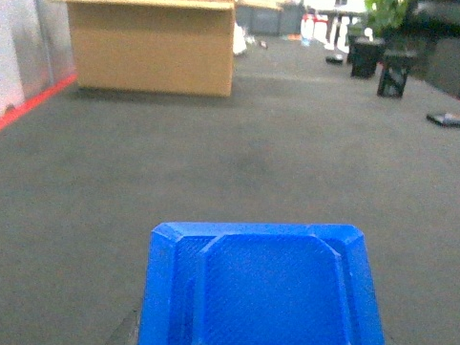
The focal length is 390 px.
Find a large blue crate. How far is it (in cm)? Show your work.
Pixel: (261, 340)
Edge pixels: (140, 330), (381, 330)
Span in the image = 381 - 140 = 241 px
Physical span ~ 4.3 cm
Depth = focal length * physical span / span in the image = 390 * 4.3 / 241 = 7.0 cm
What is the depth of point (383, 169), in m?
0.741
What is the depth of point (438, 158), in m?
0.816
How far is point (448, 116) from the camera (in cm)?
105.3
